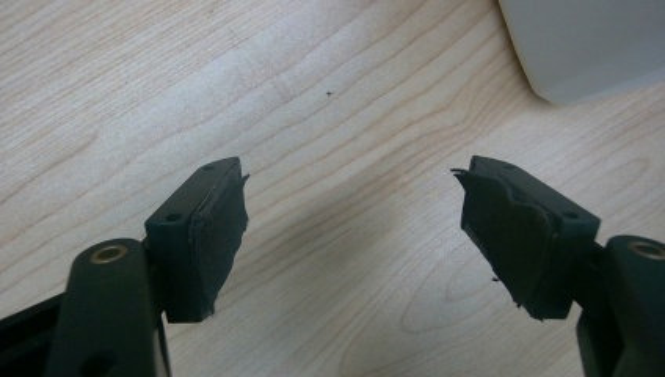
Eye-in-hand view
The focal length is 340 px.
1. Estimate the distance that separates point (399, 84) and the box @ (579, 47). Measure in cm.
Straight line: 6.2 cm.
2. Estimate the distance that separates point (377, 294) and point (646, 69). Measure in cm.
Straight line: 11.4 cm.
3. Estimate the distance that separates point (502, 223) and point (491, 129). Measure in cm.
Straight line: 7.2 cm.
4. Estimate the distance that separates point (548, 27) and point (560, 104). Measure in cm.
Straight line: 3.2 cm.
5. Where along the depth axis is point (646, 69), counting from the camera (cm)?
Close to 9.9 cm.
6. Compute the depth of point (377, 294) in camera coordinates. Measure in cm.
The depth is 13.8 cm.
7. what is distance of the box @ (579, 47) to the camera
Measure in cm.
Approximately 11.1 cm.
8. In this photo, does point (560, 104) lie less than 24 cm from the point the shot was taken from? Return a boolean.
true
